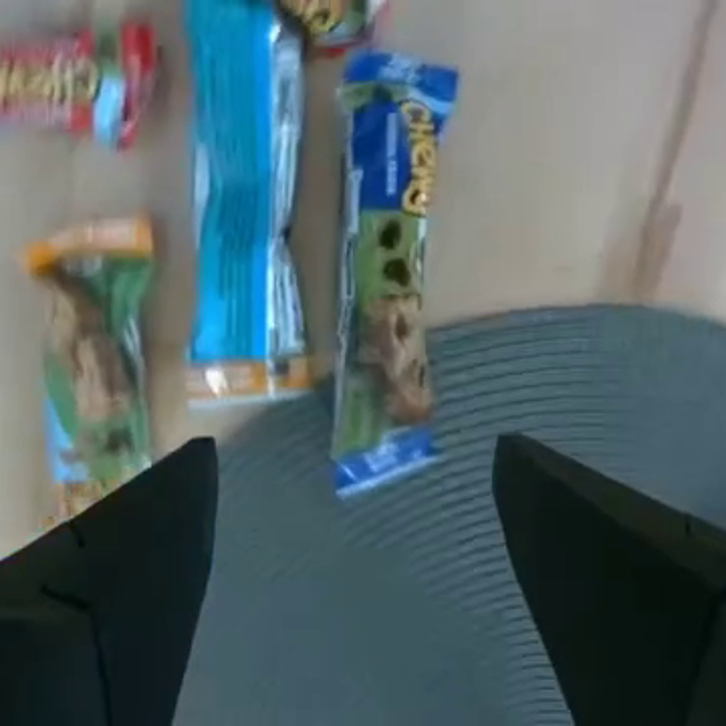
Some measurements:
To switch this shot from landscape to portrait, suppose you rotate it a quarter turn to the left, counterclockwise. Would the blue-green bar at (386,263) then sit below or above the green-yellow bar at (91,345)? above
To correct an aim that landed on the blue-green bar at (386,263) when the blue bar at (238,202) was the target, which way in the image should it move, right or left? left
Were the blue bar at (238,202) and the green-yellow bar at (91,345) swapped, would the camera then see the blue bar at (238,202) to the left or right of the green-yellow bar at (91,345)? left
